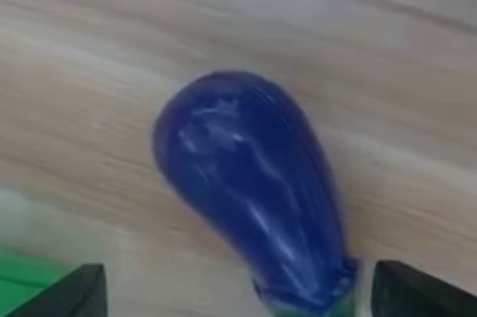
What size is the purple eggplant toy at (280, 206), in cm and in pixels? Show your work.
True size ~ 6.3 cm
Edge pixels: (189, 86), (354, 304)
Size in pixels = sqrt((354 - 189)**2 + (304 - 86)**2) = 273 px
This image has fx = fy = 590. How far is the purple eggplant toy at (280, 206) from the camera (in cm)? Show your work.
Distance = focal length * true size / size in pixels = 590 * 6.3 / 273 = 13.6 cm
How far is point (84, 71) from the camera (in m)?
0.16
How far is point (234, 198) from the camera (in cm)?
13.0
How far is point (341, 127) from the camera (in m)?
0.15
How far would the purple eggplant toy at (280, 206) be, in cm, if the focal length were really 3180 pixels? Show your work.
Distance = focal length * true size / size in pixels = 3180 * 6.3 / 273 = 73.4 cm
